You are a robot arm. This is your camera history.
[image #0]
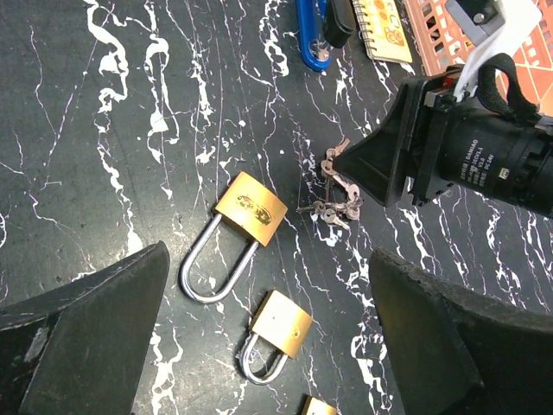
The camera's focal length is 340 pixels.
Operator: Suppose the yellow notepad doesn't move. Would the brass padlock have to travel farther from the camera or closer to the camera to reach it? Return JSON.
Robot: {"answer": "farther"}
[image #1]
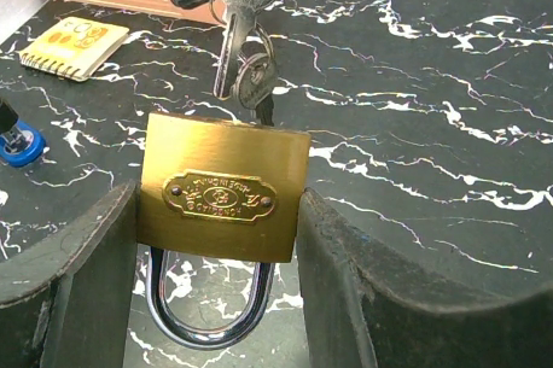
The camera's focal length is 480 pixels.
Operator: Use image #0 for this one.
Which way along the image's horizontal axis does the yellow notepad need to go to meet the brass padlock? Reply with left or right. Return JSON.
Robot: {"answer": "left"}
